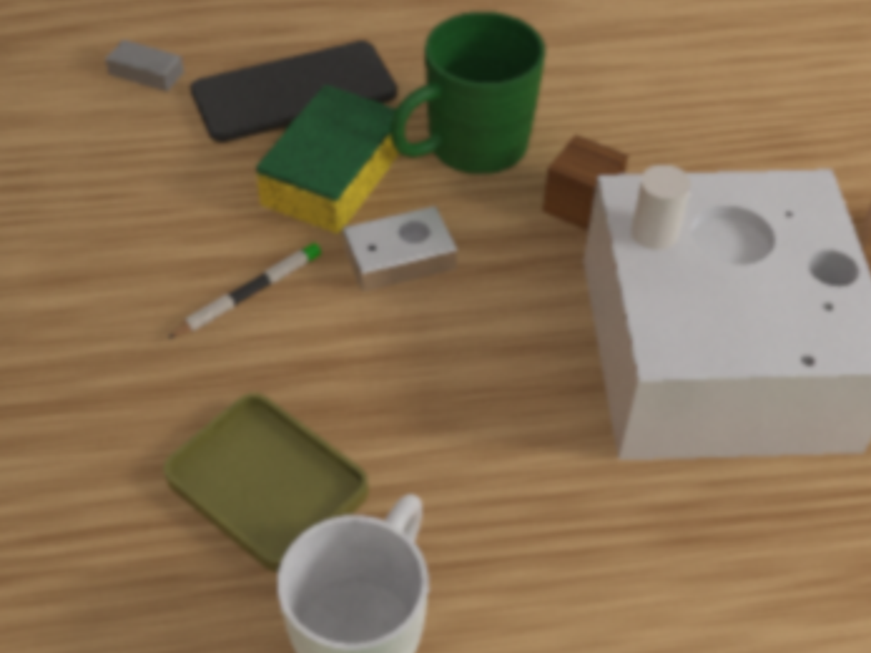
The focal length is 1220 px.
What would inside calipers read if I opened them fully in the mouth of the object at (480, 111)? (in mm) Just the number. 72
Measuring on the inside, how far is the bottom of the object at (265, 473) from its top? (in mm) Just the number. 8
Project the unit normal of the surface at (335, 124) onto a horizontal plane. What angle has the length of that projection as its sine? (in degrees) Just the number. 0
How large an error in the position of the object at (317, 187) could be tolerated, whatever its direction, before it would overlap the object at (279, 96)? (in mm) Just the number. 6
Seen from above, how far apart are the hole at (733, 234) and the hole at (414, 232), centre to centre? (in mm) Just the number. 190
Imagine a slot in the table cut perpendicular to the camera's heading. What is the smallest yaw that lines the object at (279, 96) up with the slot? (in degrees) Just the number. 22
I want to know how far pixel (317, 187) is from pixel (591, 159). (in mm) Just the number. 177
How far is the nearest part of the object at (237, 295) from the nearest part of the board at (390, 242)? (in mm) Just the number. 16
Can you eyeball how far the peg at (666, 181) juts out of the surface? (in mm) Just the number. 40
